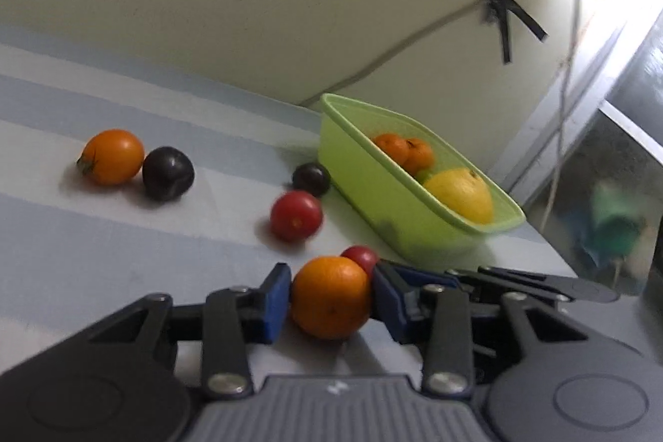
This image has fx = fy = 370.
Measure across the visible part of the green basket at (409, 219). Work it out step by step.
Actual span ≈ 15.0 cm
Edge pixels: (322, 105), (475, 244)
Apparent span = sqrt((475 - 322)^2 + (244 - 105)^2) = 207 px
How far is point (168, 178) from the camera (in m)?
0.171
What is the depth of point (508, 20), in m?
0.468
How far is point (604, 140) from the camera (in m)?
0.557
